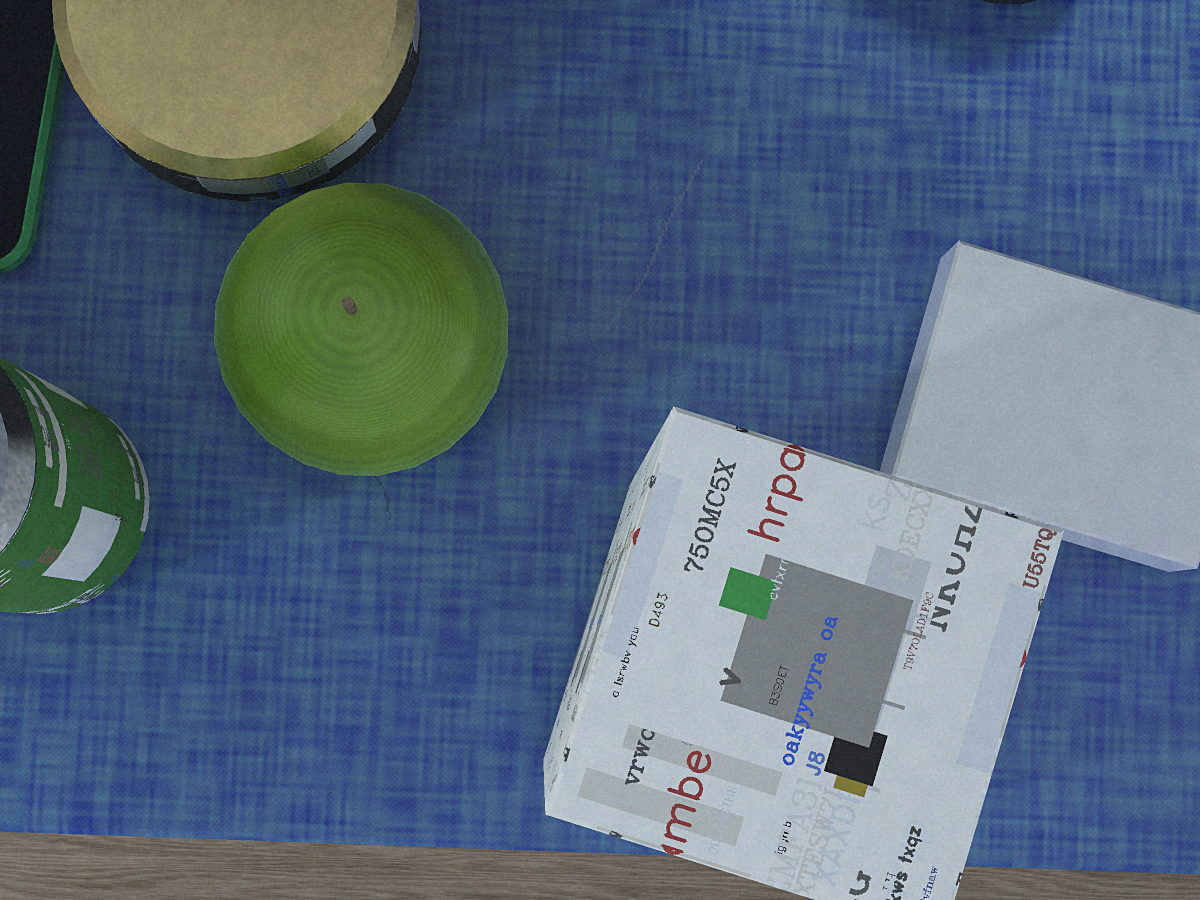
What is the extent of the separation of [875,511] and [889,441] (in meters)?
0.184

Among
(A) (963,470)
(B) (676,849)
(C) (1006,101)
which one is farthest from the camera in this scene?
(C) (1006,101)

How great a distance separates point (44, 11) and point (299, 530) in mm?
141

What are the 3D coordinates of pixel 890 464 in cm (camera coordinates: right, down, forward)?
(6.9, 0.3, 54.5)

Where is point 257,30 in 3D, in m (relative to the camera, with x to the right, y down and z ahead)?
(-0.080, -0.097, 0.532)

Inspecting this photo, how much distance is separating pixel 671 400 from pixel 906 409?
2.29 inches

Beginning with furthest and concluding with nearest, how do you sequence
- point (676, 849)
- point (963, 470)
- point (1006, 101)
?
point (1006, 101), point (963, 470), point (676, 849)

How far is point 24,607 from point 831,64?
23.5 centimetres

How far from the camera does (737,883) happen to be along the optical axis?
4.776ft

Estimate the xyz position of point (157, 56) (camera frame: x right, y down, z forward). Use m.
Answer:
(-0.103, -0.091, 0.531)

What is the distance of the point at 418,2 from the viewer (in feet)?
1.820

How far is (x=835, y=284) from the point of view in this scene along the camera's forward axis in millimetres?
566

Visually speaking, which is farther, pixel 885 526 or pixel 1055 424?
pixel 1055 424

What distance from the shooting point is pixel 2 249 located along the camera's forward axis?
0.553 m

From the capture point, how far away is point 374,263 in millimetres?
502

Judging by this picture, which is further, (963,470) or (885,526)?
(963,470)

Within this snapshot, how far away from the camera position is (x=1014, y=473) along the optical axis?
0.537 metres

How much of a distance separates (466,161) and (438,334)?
0.077 m

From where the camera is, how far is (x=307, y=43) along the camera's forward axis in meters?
0.532

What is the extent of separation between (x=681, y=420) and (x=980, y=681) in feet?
0.213

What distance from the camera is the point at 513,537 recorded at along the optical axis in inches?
21.99

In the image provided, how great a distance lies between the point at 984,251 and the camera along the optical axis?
54.1 cm

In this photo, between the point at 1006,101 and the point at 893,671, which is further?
the point at 1006,101
